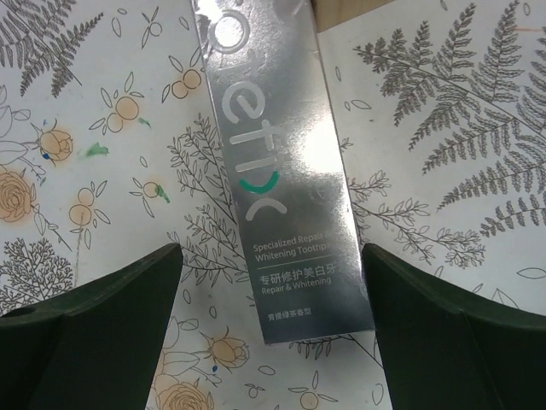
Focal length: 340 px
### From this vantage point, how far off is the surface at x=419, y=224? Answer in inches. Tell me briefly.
From the lens, the surface at x=419, y=224 is about 6.1 in away.

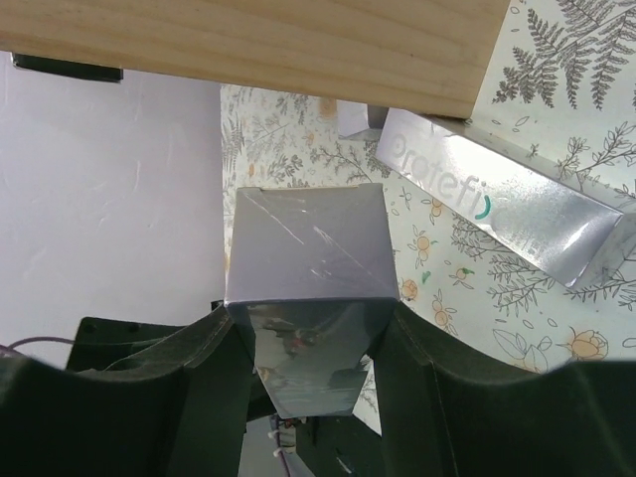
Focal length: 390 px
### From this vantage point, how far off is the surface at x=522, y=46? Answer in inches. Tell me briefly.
From the lens, the surface at x=522, y=46 is about 9.3 in away.

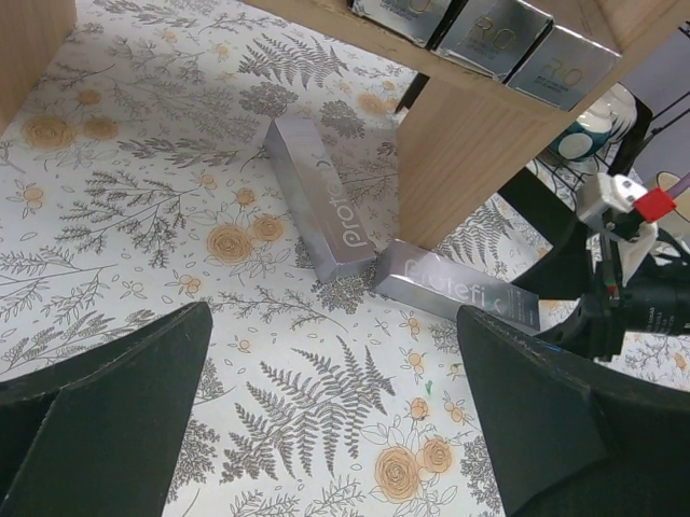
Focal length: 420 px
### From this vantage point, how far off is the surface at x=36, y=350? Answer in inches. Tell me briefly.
From the lens, the surface at x=36, y=350 is about 11.2 in away.

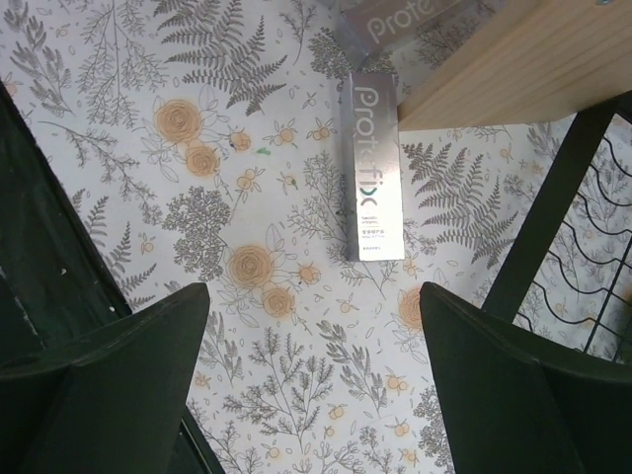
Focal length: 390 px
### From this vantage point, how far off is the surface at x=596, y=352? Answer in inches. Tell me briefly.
From the lens, the surface at x=596, y=352 is about 15.8 in away.

